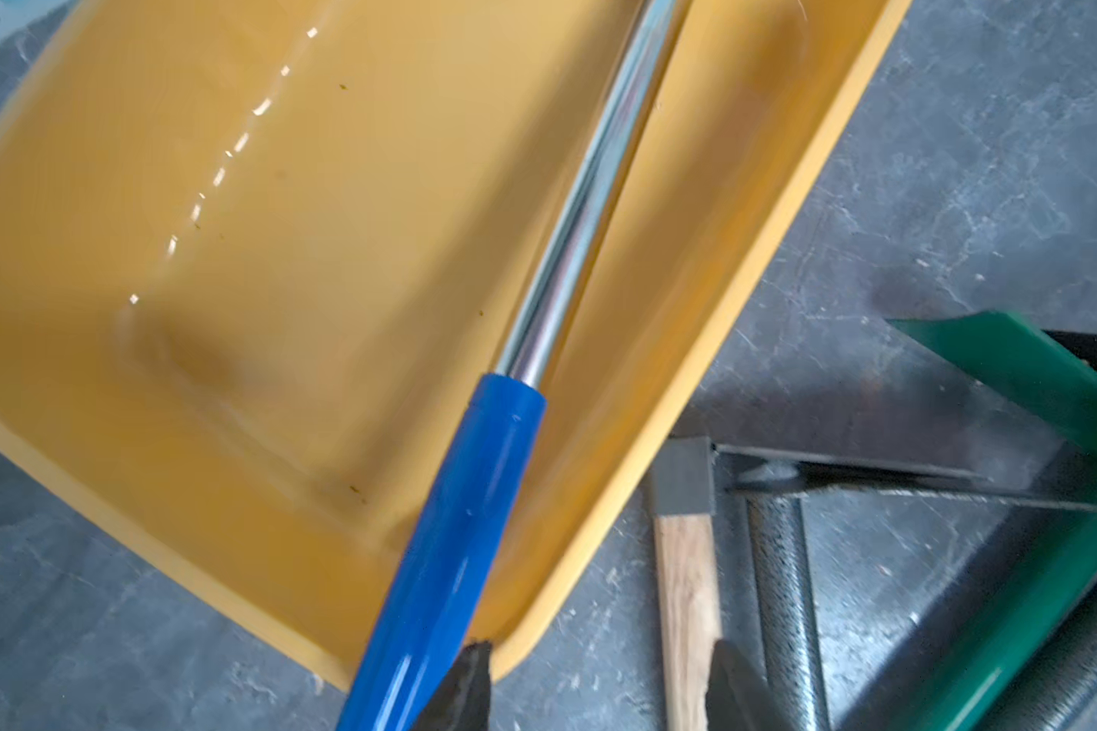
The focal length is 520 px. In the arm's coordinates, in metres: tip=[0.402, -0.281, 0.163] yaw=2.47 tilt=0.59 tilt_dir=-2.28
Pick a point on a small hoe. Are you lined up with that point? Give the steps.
Small hoe: at (458, 549)
Where the gripper would land: (587, 583)
Offset right in the image ≈ -0.038 m
Offset up in the image ≈ 0.013 m
Image right, in the arm's axes = (cos(yaw), sin(yaw)) = (cos(2.47), sin(2.47)) = (-0.783, 0.622)
Image up, in the arm's axes = (-sin(yaw), cos(yaw)) = (-0.622, -0.783)
Move = offset right * image right + offset up * image up = -0.038 * (-0.783, 0.622) + 0.013 * (-0.622, -0.783) = (0.022, -0.034) m
New position = tip + move = (0.402, -0.281) + (0.022, -0.034) = (0.424, -0.315) m
Length of the move = sqrt(0.022^2 + (-0.034)^2) = 0.040 m
Lined up (within 0.02 m)? 0.040 >= 0.02, so no
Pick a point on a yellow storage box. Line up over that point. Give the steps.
Yellow storage box: at (328, 220)
Where the gripper would land: (587, 583)
Offset right in the image ≈ -0.122 m
Offset up in the image ≈ 0.145 m
Image right, in the arm's axes = (cos(yaw), sin(yaw)) = (cos(2.47), sin(2.47)) = (-0.783, 0.622)
Image up, in the arm's axes = (-sin(yaw), cos(yaw)) = (-0.622, -0.783)
Move = offset right * image right + offset up * image up = -0.122 * (-0.783, 0.622) + 0.145 * (-0.622, -0.783) = (0.005, -0.189) m
New position = tip + move = (0.402, -0.281) + (0.005, -0.189) = (0.407, -0.470) m
Length of the move = sqrt(0.005^2 + (-0.189)^2) = 0.189 m
Lined up already (within 0.02 m)? 0.189 >= 0.02, so no
